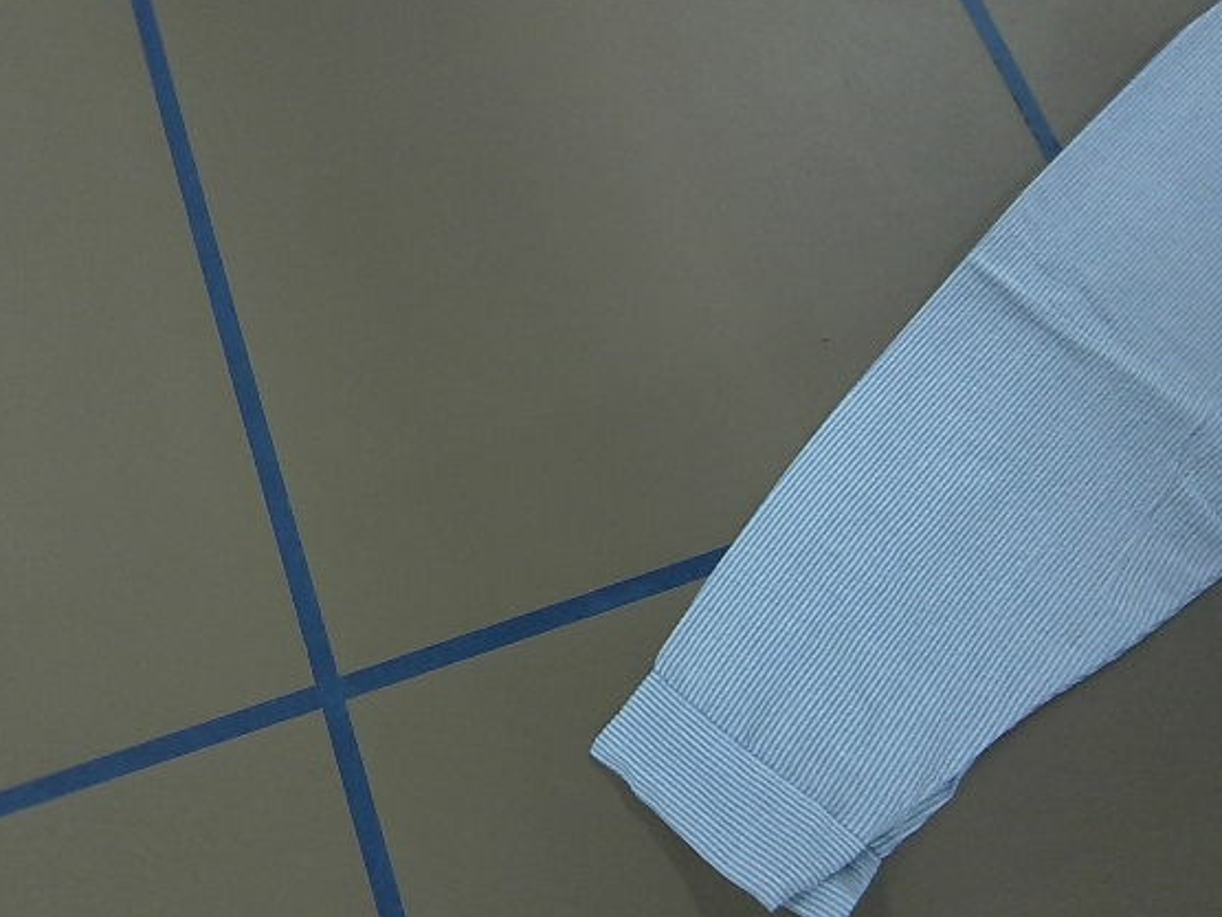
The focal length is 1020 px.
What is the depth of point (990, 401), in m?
0.462
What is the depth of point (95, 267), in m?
0.482
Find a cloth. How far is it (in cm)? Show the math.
Position in the image: (998, 511)
Opposite edges: (880, 359), (1170, 614)
Span in the image = √((1170 - 880)² + (614 - 359)²) = 386 px
Actual span ≈ 16.3 cm
Distance from the camera = focal length · actual span / span in the image = 1020 · 16.3 / 386 = 43.1 cm
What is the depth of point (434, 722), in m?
0.427
